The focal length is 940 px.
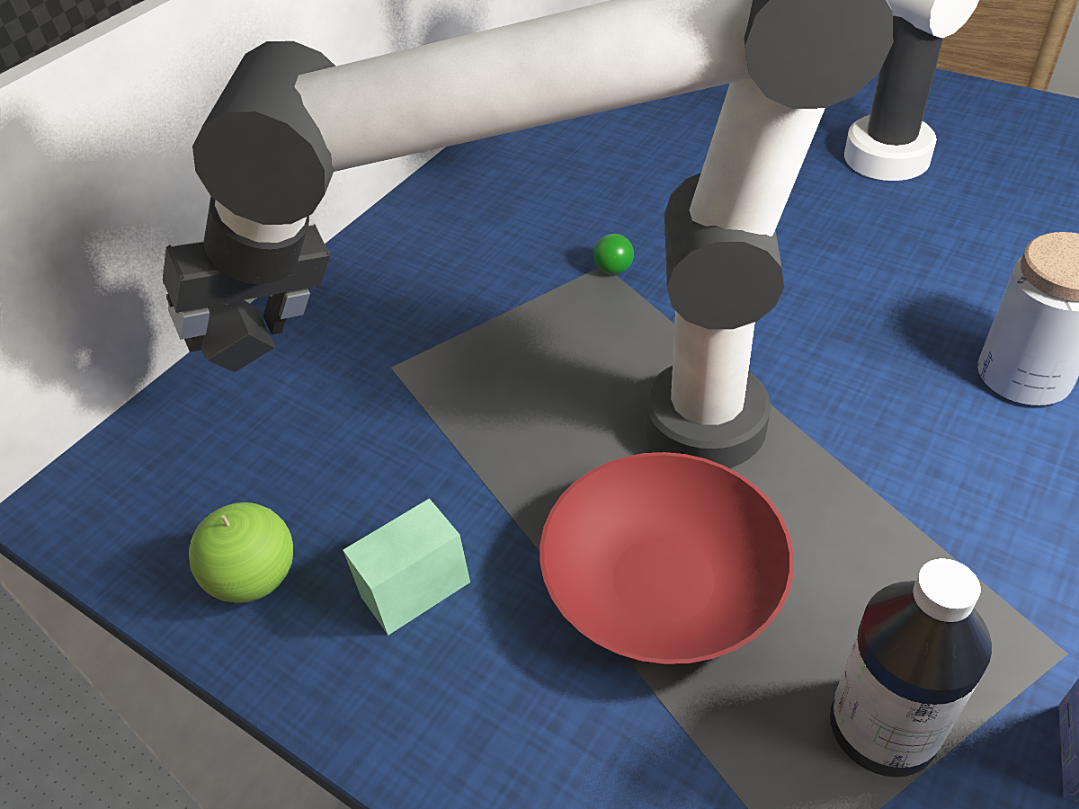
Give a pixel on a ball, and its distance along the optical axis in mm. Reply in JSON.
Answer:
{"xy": [613, 253], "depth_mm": 904}

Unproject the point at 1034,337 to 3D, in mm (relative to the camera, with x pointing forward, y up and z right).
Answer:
(730, 52, 385)

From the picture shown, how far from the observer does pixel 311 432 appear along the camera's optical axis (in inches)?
32.09

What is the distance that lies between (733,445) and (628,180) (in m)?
0.425

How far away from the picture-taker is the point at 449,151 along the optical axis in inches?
43.78

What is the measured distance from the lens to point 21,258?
720 mm

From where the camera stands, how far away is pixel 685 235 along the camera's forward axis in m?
0.623

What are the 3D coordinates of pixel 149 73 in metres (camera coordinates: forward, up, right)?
(0.754, 0.267, -0.314)

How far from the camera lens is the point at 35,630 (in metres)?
1.787

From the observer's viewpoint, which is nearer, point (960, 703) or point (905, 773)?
point (960, 703)

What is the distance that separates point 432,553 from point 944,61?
1.590 m

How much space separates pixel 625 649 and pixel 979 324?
1.554ft

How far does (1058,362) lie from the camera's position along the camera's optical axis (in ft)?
2.419

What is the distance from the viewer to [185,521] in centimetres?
75.7

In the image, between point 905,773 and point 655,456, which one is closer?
point 905,773

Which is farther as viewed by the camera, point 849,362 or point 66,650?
point 66,650

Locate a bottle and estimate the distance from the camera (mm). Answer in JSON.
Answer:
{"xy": [911, 670], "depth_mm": 499}

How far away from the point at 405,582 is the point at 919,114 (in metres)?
0.725

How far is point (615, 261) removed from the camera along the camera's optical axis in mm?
906
